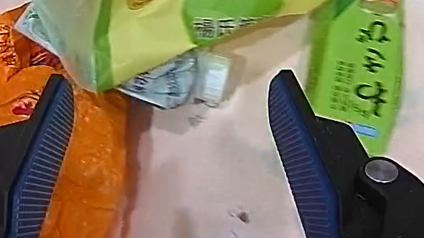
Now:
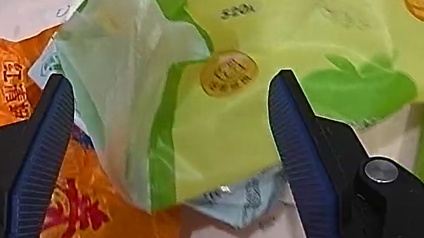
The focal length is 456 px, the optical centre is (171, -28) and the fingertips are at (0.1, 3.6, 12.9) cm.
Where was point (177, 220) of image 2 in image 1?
[123, 111]
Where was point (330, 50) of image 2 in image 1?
out of view
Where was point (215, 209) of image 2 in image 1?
[145, 95]
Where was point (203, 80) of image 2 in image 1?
[128, 2]
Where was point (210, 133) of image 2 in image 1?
[134, 33]
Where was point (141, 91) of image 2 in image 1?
[86, 11]
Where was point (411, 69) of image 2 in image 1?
out of view
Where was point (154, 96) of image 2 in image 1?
[94, 13]
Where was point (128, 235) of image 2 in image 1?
[86, 124]
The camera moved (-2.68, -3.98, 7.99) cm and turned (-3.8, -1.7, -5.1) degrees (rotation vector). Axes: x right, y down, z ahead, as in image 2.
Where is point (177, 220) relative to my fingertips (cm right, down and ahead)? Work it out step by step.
In image 1: (123, 111)
Lens distortion: too large to triangulate
Depth ≈ 16.1 cm
Right of the camera ≈ 0.3 cm
Down from the camera ≈ 9.8 cm
Offset = (right, down, depth) - fingertips = (0.3, 9.8, 16.1) - (0.1, 3.6, 12.9) = (0.2, 6.2, 3.2) cm
Between the fingers? no
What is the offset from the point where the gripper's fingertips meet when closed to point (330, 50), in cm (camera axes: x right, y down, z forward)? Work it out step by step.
In image 1: out of view, so can't triangulate
Depth ≈ 14.9 cm
Right of the camera ≈ 5.5 cm
Down from the camera ≈ 2.7 cm
Offset = (right, down, depth) - fingertips = (5.5, 2.7, 14.9) - (0.1, 3.6, 12.9) = (5.4, -0.9, 2.0) cm
Between the fingers? no
